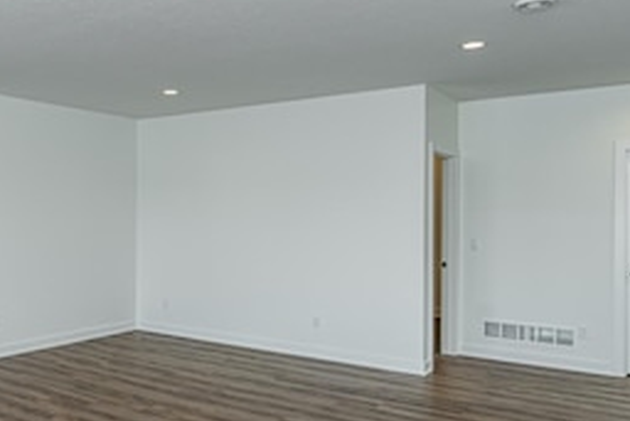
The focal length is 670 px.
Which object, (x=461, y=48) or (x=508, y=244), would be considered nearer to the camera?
(x=461, y=48)

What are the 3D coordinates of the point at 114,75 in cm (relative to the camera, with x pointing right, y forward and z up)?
(-164, 524, 112)

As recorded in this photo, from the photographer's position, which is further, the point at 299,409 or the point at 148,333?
the point at 148,333

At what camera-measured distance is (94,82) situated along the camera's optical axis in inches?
217

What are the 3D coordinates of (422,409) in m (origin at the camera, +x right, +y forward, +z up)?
(0.71, 5.27, -1.46)

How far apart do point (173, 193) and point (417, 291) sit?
116 inches

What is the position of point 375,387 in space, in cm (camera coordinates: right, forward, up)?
(42, 581, -145)

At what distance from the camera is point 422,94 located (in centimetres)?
634

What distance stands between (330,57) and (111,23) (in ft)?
5.83

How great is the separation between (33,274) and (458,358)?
14.2ft

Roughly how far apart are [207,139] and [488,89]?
281cm

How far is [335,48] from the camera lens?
475 cm

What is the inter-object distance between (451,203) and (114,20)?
447 centimetres

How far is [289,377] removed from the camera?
19.6 feet

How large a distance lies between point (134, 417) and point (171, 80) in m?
2.76

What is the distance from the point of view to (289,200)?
7.01m

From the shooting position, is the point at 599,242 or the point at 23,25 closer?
the point at 23,25

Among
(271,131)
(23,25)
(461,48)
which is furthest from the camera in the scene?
(271,131)

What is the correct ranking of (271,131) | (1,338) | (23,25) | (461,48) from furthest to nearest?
(271,131), (1,338), (461,48), (23,25)

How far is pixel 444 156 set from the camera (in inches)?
277

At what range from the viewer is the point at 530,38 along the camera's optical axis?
478cm

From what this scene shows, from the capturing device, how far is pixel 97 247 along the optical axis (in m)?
7.24

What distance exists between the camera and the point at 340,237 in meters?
6.74
